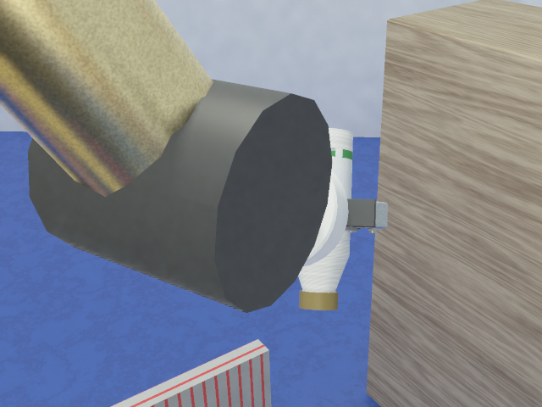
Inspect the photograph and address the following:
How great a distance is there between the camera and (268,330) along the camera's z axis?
2.169m

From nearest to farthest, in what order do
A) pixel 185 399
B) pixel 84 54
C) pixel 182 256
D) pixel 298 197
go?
pixel 84 54
pixel 182 256
pixel 298 197
pixel 185 399

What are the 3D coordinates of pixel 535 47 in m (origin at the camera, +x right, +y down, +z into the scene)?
(0.473, -0.279, 1.169)

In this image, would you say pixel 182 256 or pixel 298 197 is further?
pixel 298 197

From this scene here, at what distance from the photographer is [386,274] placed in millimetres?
1652

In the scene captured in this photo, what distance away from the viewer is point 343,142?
49.7cm

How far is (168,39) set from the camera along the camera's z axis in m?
0.197

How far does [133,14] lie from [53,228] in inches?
3.50

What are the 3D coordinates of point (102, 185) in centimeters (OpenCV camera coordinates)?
(-5.3, -0.6, 20.5)

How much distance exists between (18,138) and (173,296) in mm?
1845

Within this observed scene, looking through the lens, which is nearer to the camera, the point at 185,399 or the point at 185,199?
the point at 185,199

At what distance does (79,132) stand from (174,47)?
0.039 meters

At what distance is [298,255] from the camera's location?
24.0cm

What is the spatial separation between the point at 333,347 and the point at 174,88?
1.967 metres

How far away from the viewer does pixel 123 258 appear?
22.1 cm

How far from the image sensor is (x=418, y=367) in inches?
65.03

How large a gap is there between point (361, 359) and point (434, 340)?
505 millimetres

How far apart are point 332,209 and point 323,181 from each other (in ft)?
0.376

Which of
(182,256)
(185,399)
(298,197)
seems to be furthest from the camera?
(185,399)

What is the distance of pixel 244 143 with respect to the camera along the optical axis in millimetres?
190

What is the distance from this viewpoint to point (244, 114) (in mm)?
195

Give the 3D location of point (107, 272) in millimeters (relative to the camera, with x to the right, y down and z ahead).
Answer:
(-621, 263, 2491)

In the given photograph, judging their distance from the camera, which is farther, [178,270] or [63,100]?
[178,270]
